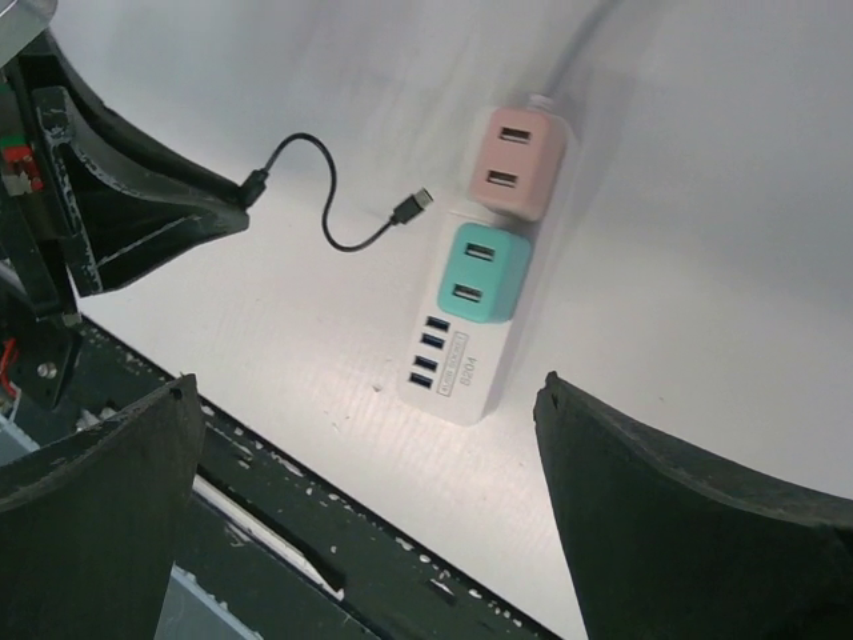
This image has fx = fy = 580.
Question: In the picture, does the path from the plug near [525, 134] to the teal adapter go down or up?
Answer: down

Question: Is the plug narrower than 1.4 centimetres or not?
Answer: No

